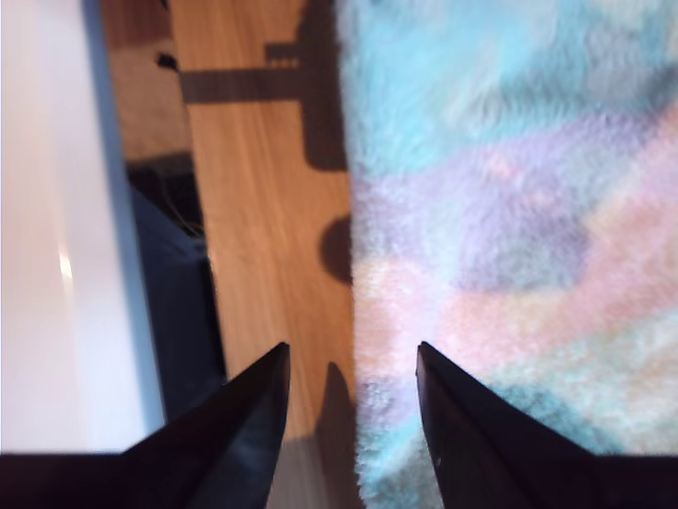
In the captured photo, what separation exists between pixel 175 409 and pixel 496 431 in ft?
0.456

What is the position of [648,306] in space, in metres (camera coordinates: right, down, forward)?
(0.111, 0.018, 0.176)

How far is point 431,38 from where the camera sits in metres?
0.185

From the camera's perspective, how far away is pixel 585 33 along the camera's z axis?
0.604 feet

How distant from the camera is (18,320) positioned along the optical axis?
0.176 m

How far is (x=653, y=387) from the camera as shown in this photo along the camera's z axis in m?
0.172

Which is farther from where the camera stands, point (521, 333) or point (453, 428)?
point (521, 333)

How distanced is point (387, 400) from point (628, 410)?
86 millimetres

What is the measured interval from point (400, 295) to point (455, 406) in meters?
0.081

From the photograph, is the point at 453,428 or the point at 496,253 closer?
the point at 453,428

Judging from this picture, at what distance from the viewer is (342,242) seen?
18.2 centimetres

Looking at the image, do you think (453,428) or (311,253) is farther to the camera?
(311,253)

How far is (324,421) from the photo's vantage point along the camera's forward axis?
0.172 meters

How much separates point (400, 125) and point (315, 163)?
0.036 meters

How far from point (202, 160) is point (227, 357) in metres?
0.077

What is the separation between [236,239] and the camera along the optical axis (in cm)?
18.3

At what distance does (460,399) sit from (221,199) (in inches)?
4.88

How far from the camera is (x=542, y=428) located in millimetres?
86

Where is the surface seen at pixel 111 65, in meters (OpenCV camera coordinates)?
(-0.099, -0.081, 0.203)

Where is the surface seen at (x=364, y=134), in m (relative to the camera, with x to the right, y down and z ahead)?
(0.007, -0.047, 0.184)

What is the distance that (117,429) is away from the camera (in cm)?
17.4
